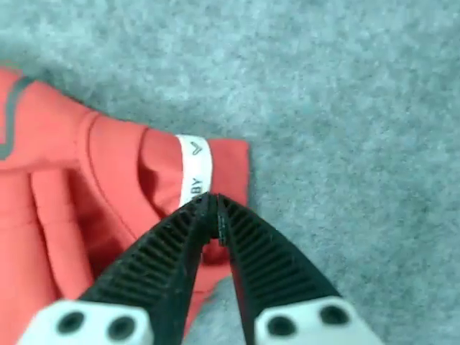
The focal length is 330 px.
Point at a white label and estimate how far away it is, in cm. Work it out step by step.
Position in the image: (195, 173)
Edges: (193, 136), (196, 195)
Size in pixels = √((196 - 193)² + (195 - 136)²) = 59 px
Physical size ≈ 2.3 cm
Depth = focal length × physical size / size in pixels = 330 × 2.3 / 59 = 12.9 cm
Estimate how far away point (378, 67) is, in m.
0.12
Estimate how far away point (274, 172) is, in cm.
13.6
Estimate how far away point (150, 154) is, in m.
0.12
